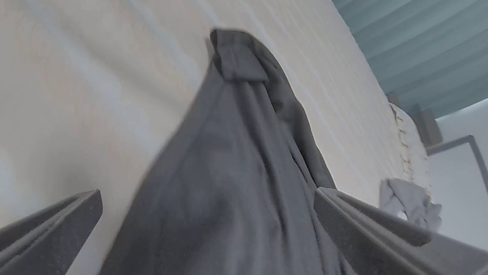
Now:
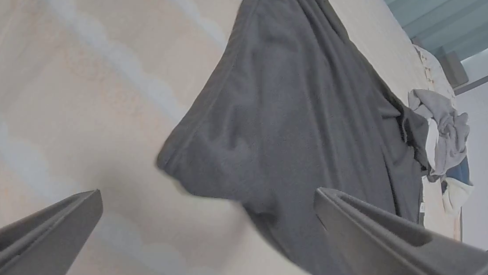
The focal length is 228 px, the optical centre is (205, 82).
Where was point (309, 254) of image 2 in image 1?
out of view
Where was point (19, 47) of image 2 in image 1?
out of view
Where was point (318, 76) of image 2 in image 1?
[254, 265]
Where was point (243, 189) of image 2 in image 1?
out of view
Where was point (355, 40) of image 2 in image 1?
[329, 147]
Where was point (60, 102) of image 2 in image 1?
out of view
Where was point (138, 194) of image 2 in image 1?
out of view
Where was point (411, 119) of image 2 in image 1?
hidden
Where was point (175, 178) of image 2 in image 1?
out of view
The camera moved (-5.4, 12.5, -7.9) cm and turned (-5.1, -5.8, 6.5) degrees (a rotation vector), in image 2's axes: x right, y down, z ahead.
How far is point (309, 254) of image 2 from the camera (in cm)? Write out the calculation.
In image 1: out of view, so can't triangulate
Depth by eye: about 14.2 cm
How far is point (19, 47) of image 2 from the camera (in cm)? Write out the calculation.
In image 1: out of view, so can't triangulate
Depth by eye: about 10.2 cm
